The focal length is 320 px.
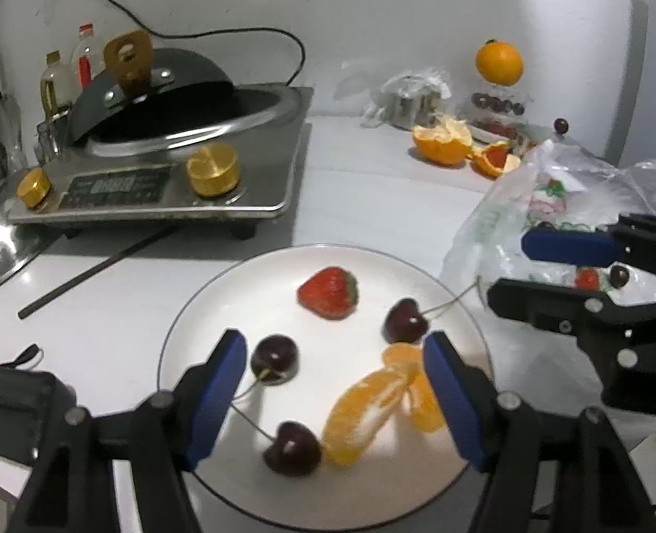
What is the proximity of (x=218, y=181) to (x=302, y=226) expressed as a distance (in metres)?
0.116

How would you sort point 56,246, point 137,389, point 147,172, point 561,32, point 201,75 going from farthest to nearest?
point 561,32 → point 201,75 → point 56,246 → point 147,172 → point 137,389

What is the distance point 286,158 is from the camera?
249mm

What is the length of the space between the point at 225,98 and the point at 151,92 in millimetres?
106

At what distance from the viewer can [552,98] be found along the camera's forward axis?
60.8cm

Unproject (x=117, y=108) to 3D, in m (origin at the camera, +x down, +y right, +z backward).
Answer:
(-0.192, -0.262, -0.299)

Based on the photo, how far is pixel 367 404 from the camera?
143mm

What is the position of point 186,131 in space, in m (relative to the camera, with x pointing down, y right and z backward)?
(-0.133, -0.140, -0.276)

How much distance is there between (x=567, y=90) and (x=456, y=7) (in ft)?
1.300

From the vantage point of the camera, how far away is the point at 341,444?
0.129m

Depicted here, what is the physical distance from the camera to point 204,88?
373 millimetres

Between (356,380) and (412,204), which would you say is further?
(412,204)

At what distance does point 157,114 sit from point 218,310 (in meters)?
0.282

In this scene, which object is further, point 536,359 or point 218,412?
point 536,359

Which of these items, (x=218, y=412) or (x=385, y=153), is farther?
(x=385, y=153)

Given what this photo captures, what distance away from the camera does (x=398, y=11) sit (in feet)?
1.608

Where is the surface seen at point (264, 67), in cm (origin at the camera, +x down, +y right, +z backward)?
(-40.2, -13.0, -55.2)

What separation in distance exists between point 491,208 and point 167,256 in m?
0.301

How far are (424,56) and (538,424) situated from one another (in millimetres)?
711

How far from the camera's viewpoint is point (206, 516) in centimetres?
12.0

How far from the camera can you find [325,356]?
0.639ft

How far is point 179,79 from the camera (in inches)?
13.25

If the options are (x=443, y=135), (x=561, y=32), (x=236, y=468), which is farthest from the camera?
(x=561, y=32)
